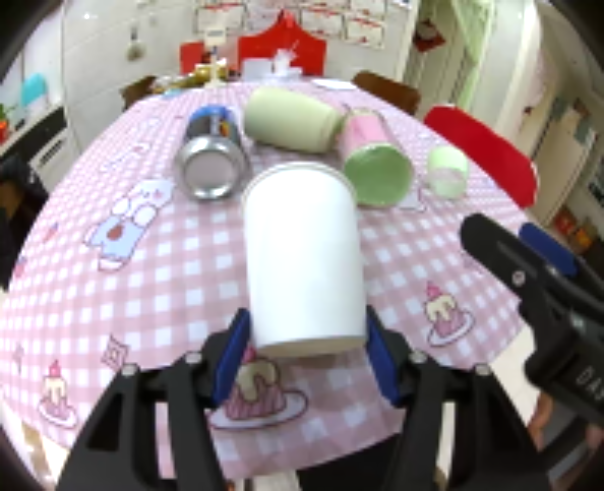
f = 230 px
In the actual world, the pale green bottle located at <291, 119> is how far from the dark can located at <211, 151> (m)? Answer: 0.116 metres
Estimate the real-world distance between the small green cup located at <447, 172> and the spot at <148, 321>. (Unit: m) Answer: 0.323 metres
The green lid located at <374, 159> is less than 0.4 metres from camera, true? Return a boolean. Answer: true
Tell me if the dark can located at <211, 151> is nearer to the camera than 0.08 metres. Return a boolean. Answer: false
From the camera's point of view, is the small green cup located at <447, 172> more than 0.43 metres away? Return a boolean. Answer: false
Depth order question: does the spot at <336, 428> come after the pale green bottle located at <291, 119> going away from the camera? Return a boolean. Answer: false
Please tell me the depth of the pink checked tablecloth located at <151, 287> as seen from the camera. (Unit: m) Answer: 0.138 metres
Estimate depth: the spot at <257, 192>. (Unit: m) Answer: 0.123 metres
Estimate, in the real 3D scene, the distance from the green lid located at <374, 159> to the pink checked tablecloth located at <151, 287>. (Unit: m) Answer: 0.200 metres
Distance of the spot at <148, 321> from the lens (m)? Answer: 0.122 metres
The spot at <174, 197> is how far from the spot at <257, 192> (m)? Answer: 0.132 metres
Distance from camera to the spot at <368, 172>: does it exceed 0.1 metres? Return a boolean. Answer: true
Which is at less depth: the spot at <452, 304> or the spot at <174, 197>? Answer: the spot at <452, 304>
